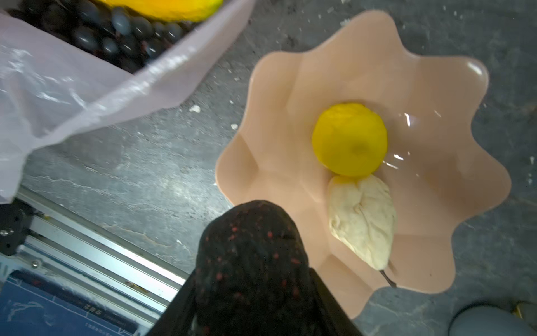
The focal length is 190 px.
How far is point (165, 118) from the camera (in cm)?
23.6
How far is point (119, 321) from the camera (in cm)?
26.5
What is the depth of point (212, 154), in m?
0.239
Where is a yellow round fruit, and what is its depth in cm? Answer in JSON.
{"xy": [350, 139], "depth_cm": 16.9}
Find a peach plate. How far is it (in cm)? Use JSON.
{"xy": [450, 174], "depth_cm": 18.6}
